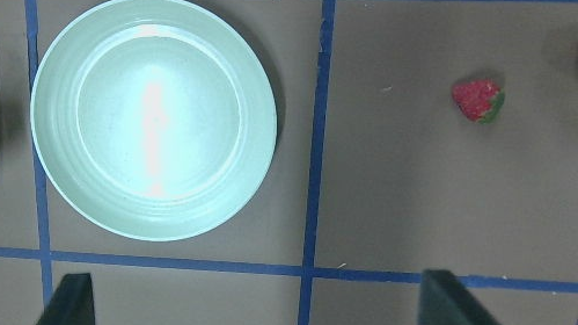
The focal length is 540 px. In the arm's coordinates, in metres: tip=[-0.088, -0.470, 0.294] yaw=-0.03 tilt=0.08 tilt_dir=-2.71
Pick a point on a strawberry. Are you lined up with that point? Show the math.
Strawberry: pixel (478, 99)
Spot straight below the gripper: (265, 115)
Offset right in the image: about 0.158 m
Offset up in the image: about 0.014 m
Image right, in the arm's axes = (cos(yaw), sin(yaw)) = (cos(-0.03), sin(-0.03)) = (1.000, -0.030)
Image up, in the arm's axes = (-sin(yaw), cos(yaw)) = (0.030, 1.000)
Move = offset right * image right + offset up * image up = 0.158 * (1.000, -0.030) + 0.014 * (0.030, 1.000) = (0.158, 0.009) m
New position = tip + move = (-0.088, -0.470) + (0.158, 0.009) = (0.070, -0.461) m
Length of the move = sqrt(0.158^2 + 0.009^2) = 0.158 m
Lined up (within 0.02 m)? 0.158 >= 0.02, so no
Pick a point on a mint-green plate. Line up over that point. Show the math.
Mint-green plate: pixel (154, 114)
Spot straight below the gripper: (265, 115)
Offset right in the image: about -0.091 m
Offset up in the image: about -0.001 m
Image right, in the arm's axes = (cos(yaw), sin(yaw)) = (cos(-0.03), sin(-0.03)) = (1.000, -0.030)
Image up, in the arm's axes = (-sin(yaw), cos(yaw)) = (0.030, 1.000)
Move = offset right * image right + offset up * image up = -0.091 * (1.000, -0.030) + (-0.001) * (0.030, 1.000) = (-0.091, 0.002) m
New position = tip + move = (-0.088, -0.470) + (-0.091, 0.002) = (-0.179, -0.468) m
Length of the move = sqrt((-0.091)^2 + 0.002^2) = 0.091 m
Lined up before the move (within 0.02 m)? 0.091 >= 0.02, so no
